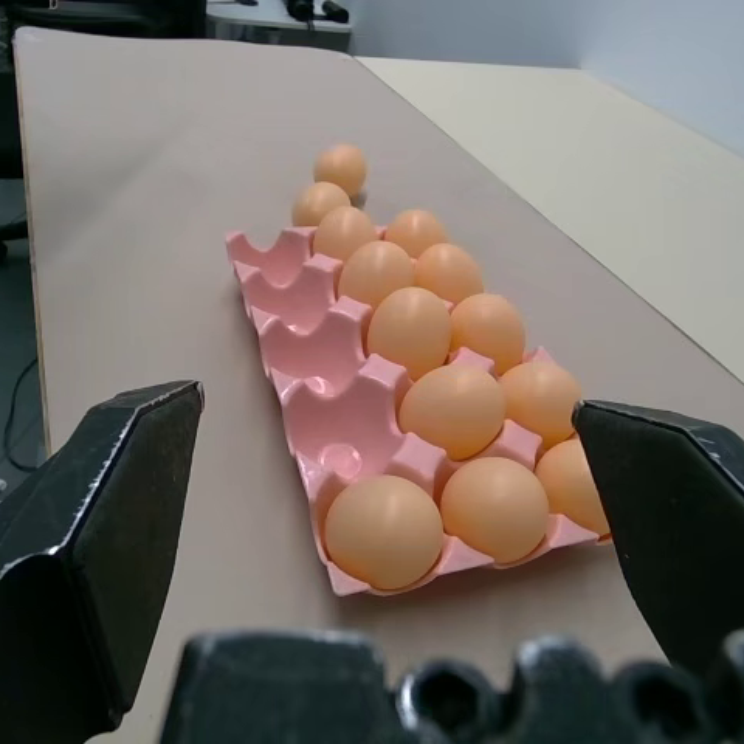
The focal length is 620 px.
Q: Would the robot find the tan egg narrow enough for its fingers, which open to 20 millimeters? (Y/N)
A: N
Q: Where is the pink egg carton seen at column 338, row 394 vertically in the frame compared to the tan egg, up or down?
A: Up
